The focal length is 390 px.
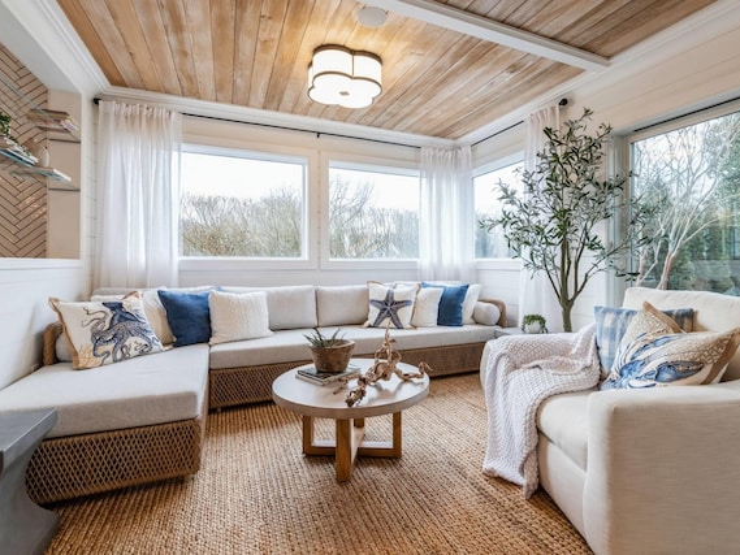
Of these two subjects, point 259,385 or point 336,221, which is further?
point 336,221

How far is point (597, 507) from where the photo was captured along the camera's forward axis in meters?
1.22

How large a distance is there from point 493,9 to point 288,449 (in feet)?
9.05

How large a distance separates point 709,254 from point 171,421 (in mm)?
3302

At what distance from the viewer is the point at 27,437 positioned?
4.56 ft

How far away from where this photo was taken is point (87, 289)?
3.23 m

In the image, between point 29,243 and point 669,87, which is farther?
point 29,243

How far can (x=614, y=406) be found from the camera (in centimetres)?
117

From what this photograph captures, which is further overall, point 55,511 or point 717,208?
point 717,208

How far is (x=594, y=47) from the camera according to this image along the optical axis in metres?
2.62

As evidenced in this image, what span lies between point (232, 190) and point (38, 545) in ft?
10.1

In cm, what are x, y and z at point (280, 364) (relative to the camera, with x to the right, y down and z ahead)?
(-65, 64, 288)

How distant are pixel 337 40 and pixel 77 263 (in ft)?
8.11

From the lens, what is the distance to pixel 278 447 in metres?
2.20

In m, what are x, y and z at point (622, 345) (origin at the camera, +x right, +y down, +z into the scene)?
(1.13, 0.30, 1.69)

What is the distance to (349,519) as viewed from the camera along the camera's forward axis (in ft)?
5.16

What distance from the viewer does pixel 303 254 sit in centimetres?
410

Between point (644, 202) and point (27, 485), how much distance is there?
13.0ft

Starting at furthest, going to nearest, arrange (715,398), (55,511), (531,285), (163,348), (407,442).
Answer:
(531,285) > (163,348) > (407,442) > (55,511) > (715,398)

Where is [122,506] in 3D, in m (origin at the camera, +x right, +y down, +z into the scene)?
(-1.05, 0.98, 1.70)

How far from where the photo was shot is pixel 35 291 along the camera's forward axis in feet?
7.80

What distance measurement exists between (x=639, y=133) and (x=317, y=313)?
3.04 metres

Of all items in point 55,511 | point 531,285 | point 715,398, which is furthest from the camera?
point 531,285
